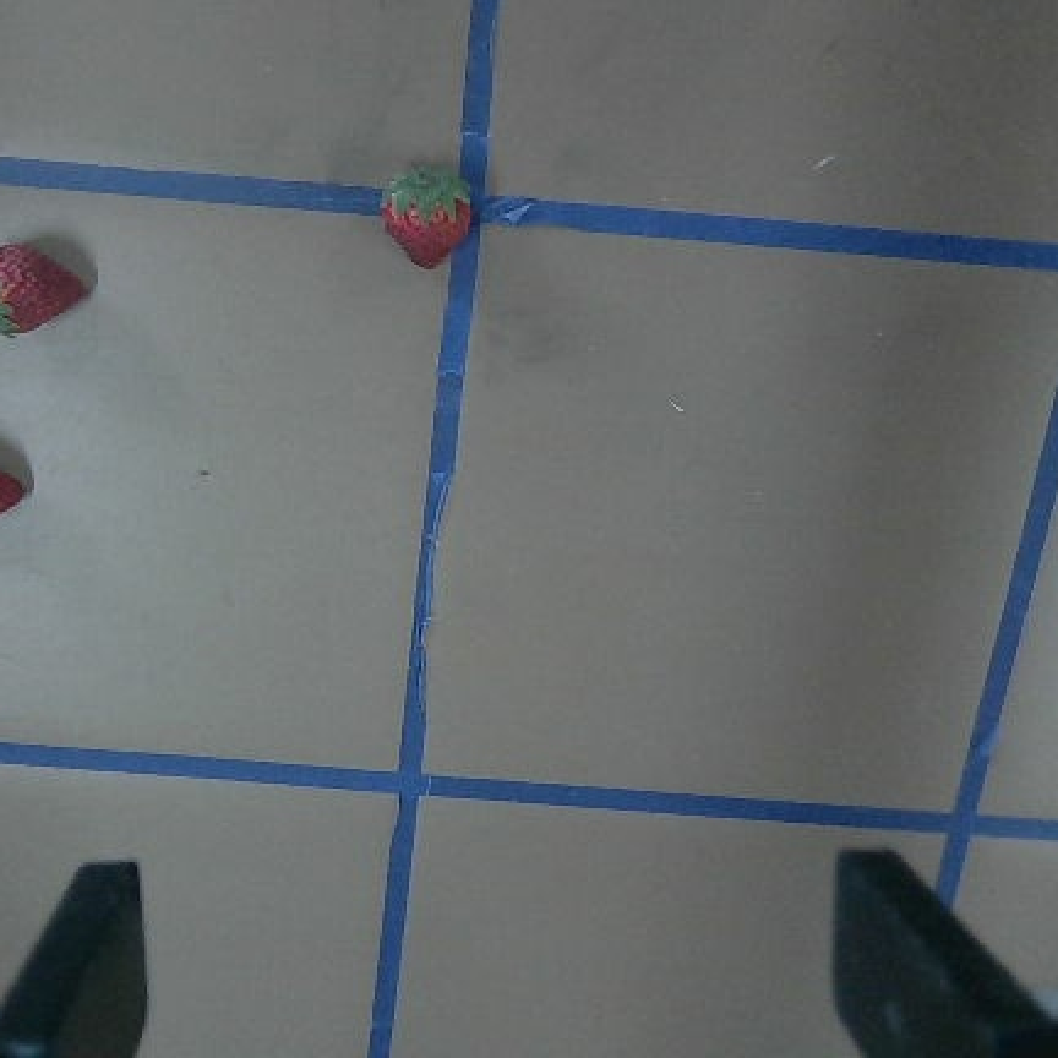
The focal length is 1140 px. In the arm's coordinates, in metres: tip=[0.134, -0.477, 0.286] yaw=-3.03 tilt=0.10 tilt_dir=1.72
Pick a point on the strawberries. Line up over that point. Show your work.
Strawberries: pixel (28, 287)
Spot straight below the gripper: (430, 476)
Offset right in the image ~ -0.139 m
Offset up in the image ~ 0.077 m
Image right, in the arm's axes = (cos(yaw), sin(yaw)) = (cos(-3.03), sin(-3.03)) = (-0.994, -0.111)
Image up, in the arm's axes = (-sin(yaw), cos(yaw)) = (0.111, -0.994)
Move = offset right * image right + offset up * image up = -0.139 * (-0.994, -0.111) + 0.077 * (0.111, -0.994) = (0.147, -0.061) m
Target = tip + move = (0.134, -0.477) + (0.147, -0.061) = (0.281, -0.538) m
Length of the move = sqrt(0.147**2 + (-0.061)**2) = 0.159 m
Already lined up (within 0.02 m)? 0.159 >= 0.02, so no
